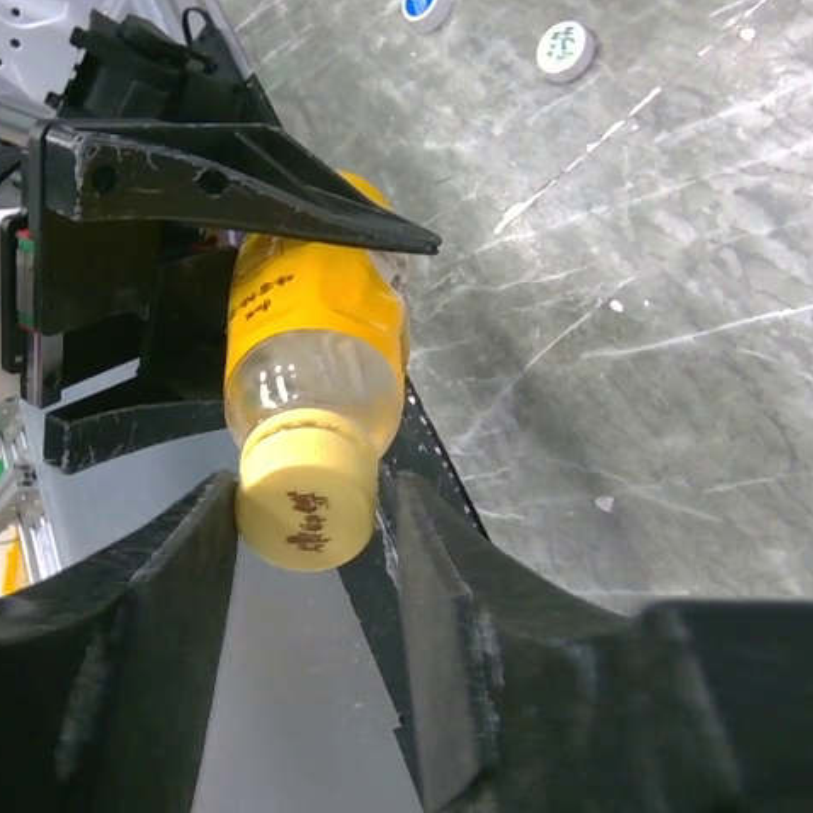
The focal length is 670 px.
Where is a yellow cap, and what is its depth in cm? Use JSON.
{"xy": [307, 471], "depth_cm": 13.2}
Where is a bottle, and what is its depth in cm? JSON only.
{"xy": [318, 312], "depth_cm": 17.5}
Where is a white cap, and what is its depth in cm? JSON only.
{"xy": [563, 51], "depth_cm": 37.6}
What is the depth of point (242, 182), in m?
0.196
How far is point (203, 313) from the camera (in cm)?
23.8
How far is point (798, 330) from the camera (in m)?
0.305
